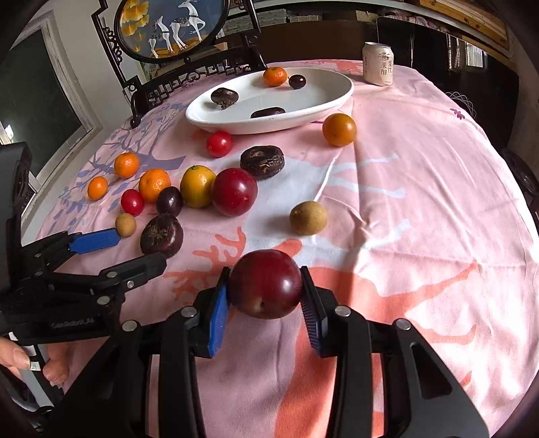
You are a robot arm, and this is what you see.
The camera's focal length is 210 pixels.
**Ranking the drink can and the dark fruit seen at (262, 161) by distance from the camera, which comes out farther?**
drink can

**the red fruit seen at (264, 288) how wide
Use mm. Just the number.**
38

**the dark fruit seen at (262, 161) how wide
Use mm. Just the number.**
41

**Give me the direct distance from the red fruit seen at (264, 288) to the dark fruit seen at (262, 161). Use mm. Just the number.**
118

